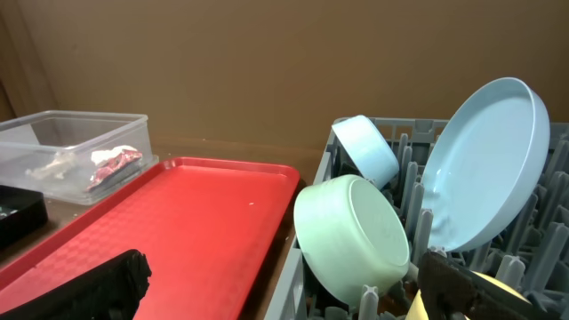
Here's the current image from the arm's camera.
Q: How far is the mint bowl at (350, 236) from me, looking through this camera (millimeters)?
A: 218
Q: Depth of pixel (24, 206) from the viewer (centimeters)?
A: 41.5
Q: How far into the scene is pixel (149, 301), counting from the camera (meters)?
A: 0.304
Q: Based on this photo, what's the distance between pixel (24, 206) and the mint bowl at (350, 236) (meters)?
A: 0.470
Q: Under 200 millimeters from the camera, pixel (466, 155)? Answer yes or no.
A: No
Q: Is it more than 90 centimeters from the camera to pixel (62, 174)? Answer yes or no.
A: No
